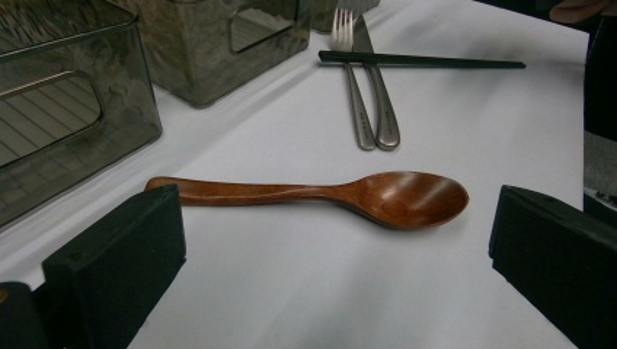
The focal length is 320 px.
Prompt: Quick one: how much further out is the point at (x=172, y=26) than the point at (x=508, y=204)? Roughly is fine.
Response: The point at (x=172, y=26) sits 12 centimeters further back.

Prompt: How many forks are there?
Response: One fork

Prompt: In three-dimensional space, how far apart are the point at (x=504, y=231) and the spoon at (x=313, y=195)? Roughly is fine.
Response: About 12 centimeters apart.

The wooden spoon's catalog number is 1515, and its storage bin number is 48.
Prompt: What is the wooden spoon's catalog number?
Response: 1515

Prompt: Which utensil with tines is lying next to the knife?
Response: Fork

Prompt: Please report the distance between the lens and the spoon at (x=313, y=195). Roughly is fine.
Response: It's roughly 18 centimeters from the lens.

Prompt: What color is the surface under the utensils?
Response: White

